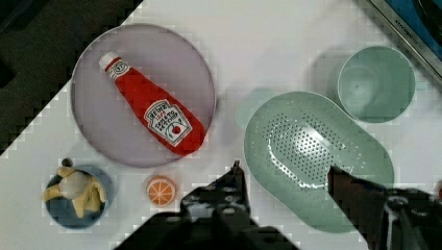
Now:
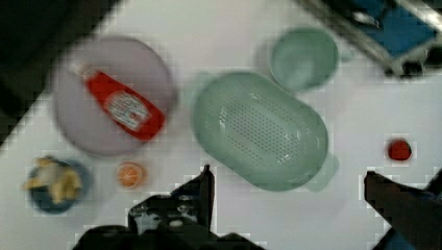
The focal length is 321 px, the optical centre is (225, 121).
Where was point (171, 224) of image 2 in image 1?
on the gripper
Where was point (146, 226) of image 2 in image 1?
on the gripper
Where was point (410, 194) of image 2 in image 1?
on the gripper
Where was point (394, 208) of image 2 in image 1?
on the gripper
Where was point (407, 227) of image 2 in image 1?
on the gripper
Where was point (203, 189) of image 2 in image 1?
on the gripper
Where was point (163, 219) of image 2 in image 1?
on the gripper
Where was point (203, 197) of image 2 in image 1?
on the gripper
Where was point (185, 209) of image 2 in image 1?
on the gripper
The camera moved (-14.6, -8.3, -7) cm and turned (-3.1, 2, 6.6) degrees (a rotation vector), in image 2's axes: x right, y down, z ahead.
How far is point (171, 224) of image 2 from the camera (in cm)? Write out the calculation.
Same point in image 1: it moves with the camera, so can't triangulate
Depth ≈ 10.1 cm
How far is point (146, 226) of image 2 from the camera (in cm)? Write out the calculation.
Same point in image 1: it moves with the camera, so can't triangulate
Depth ≈ 10.7 cm
